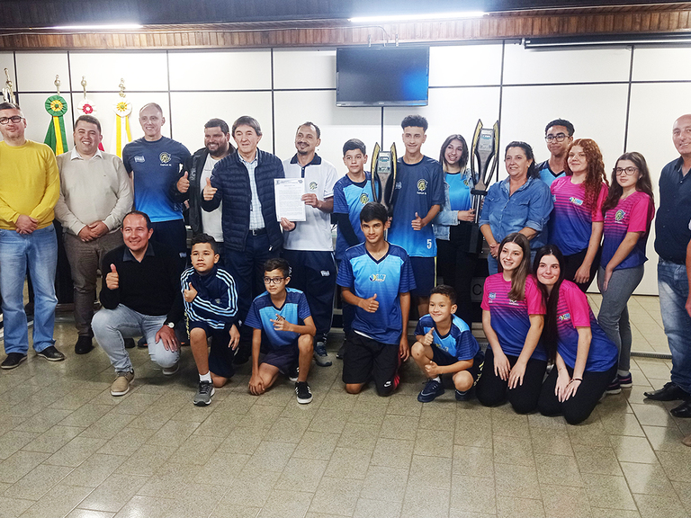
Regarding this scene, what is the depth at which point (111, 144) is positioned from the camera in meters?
7.74

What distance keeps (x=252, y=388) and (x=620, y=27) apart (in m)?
5.53

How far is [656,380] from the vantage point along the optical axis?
4246 mm

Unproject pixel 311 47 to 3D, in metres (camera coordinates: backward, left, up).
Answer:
(-7.20, 0.41, 2.57)

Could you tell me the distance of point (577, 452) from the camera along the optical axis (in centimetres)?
319

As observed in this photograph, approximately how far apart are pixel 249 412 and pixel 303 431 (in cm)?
44

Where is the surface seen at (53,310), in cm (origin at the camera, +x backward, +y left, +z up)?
(-463, 230, -41)

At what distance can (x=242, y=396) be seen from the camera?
3939 millimetres

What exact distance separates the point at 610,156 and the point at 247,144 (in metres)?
4.69

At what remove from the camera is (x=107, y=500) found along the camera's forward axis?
269 centimetres

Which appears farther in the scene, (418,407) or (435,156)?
(435,156)

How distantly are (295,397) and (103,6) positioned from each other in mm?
3020

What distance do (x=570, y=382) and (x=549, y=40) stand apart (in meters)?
4.63

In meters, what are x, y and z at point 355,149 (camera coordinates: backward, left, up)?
(-4.34, -0.07, 0.80)

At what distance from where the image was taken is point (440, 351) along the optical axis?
12.9 feet

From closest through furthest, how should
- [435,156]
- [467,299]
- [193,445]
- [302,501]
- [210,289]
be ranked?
[302,501], [193,445], [210,289], [467,299], [435,156]

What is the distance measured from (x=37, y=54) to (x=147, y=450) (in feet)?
21.3

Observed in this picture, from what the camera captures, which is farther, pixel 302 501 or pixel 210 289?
pixel 210 289

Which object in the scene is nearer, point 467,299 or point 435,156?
point 467,299

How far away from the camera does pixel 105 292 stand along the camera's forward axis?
13.2 ft

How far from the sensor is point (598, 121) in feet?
22.8

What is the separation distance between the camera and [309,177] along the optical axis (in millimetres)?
4549

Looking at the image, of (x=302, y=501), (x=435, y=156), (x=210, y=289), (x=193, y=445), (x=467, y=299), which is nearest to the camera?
(x=302, y=501)
